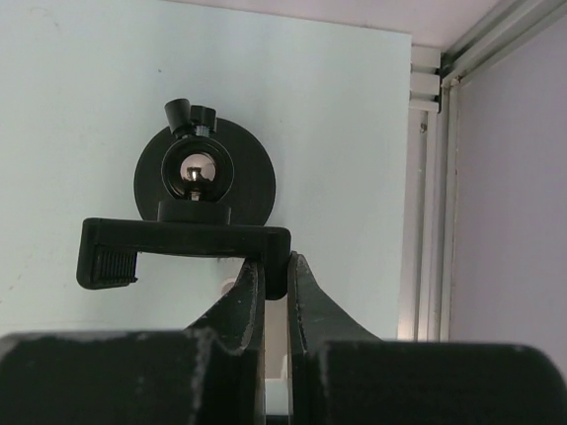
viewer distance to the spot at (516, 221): 12.9 in.
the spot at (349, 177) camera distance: 14.5 in.
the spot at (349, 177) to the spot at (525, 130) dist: 6.0 in.
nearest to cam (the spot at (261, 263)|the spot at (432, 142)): The spot at (261, 263).
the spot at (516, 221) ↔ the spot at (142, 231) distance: 12.3 in.
